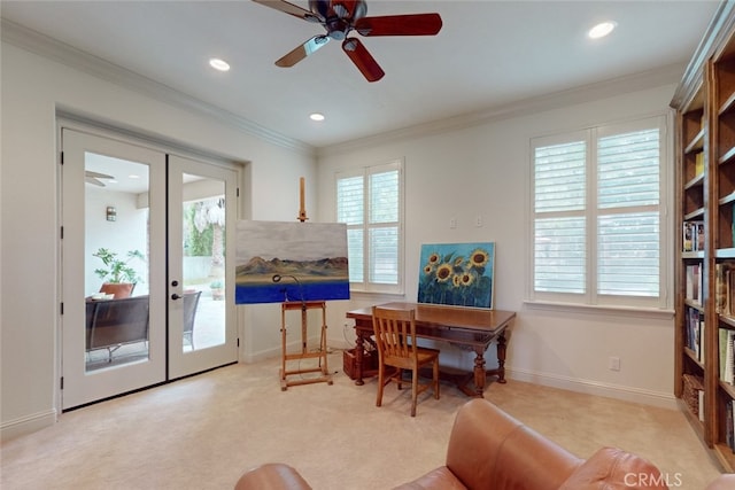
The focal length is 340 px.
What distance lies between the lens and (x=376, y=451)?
2316 mm

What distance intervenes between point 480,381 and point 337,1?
3.05m

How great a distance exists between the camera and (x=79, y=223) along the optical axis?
294cm

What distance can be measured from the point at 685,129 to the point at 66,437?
5.36 metres

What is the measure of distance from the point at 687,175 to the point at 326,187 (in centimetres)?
400

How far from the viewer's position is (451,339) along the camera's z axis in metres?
3.12

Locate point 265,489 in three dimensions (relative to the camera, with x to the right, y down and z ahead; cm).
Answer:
(-31, 75, 104)

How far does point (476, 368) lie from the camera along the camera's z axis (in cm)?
309

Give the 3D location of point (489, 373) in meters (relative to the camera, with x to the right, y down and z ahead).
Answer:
(1.29, 1.36, 3.59)

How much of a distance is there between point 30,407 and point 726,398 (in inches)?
190

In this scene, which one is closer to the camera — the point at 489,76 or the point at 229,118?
the point at 489,76

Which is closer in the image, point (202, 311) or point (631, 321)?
point (631, 321)

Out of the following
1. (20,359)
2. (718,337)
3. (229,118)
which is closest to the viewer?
(718,337)

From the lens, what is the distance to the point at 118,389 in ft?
10.5

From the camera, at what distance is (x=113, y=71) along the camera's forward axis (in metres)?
2.93

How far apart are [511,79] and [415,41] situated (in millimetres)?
1113

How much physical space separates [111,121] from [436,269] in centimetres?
356

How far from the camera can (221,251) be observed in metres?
4.04

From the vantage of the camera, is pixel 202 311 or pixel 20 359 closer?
pixel 20 359

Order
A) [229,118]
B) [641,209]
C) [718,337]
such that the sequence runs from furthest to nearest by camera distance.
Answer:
[229,118]
[641,209]
[718,337]

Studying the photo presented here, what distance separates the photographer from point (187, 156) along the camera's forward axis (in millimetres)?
3750

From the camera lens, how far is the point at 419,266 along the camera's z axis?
425cm

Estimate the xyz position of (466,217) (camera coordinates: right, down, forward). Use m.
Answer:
(1.16, -0.32, 3.97)
